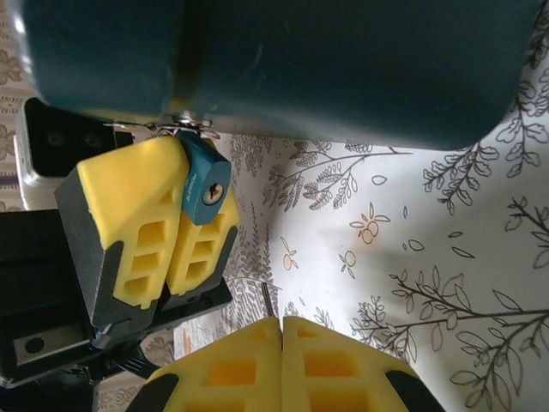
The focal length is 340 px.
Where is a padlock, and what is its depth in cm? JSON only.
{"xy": [204, 182], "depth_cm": 10.9}
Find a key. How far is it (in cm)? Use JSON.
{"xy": [267, 299], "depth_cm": 18.9}
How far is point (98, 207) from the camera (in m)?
0.107
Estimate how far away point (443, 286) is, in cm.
8.3
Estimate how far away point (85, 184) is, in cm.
11.2
